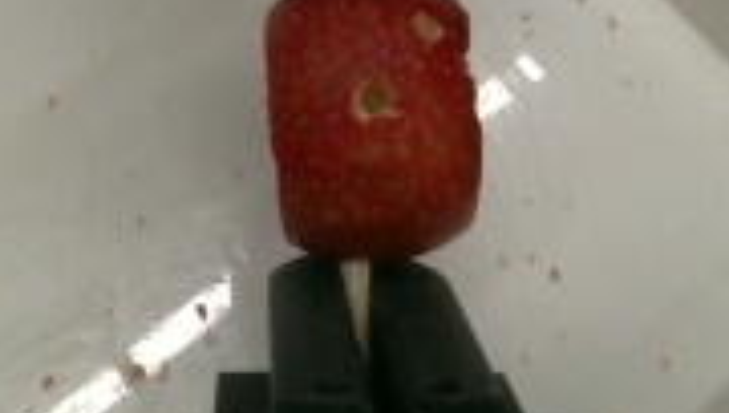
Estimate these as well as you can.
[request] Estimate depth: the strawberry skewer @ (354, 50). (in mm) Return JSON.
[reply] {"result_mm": 88}
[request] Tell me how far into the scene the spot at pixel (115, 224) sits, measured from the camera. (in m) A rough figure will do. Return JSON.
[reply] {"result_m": 0.12}
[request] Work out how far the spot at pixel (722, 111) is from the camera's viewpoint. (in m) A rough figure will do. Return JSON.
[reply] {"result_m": 0.15}
